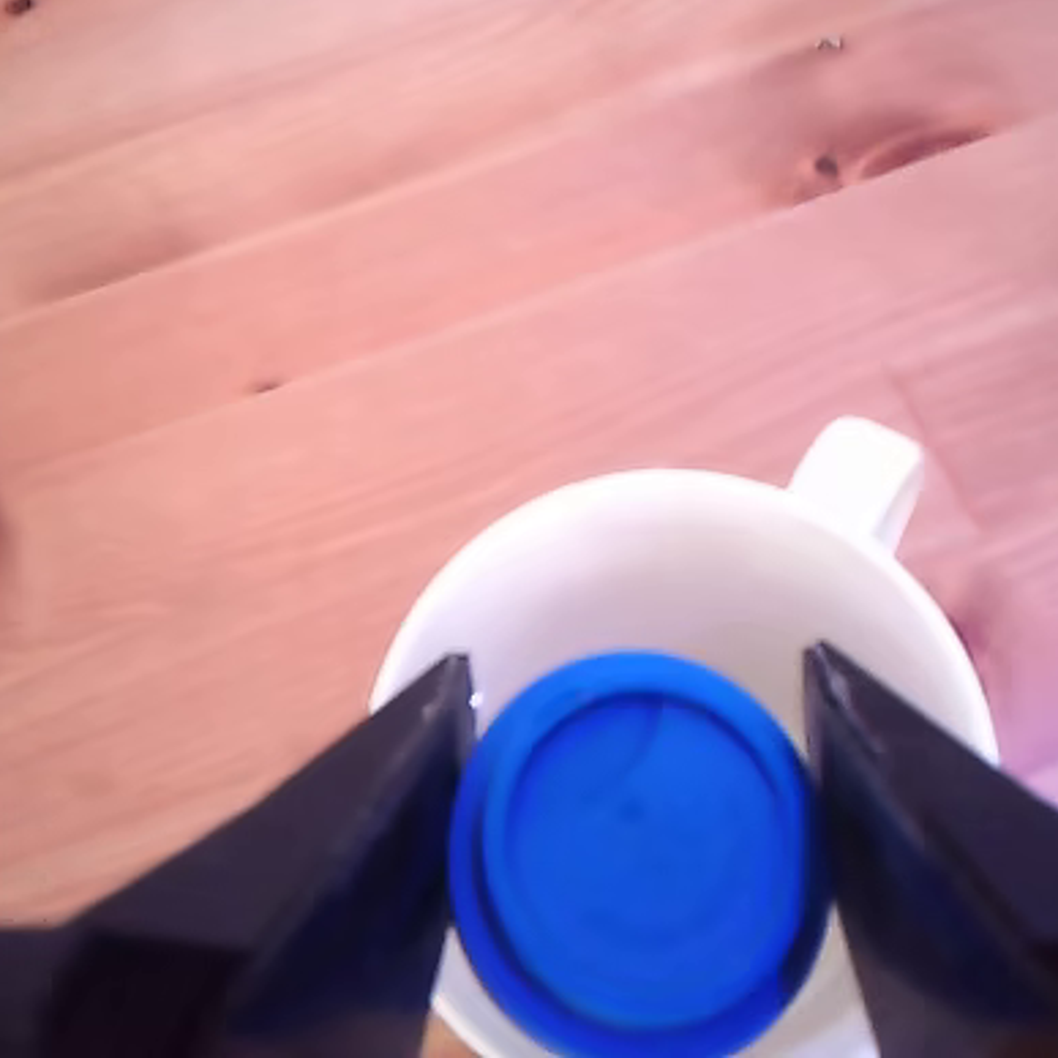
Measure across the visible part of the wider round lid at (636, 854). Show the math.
Real size: about 3.2 cm
Edge pixels: (451, 854), (813, 854)
Size in pixels = 813 - 451 = 362 px
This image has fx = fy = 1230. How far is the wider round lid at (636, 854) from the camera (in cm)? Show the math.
Distance = focal length * real size / size in pixels = 1230 * 3.2 / 362 = 10.9 cm
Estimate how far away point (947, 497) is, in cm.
25.7
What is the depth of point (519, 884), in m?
0.11
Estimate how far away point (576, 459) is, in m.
0.27
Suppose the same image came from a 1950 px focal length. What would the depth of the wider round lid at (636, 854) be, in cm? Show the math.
Distance = focal length * real size / size in pixels = 1950 * 3.2 / 362 = 17.2 cm
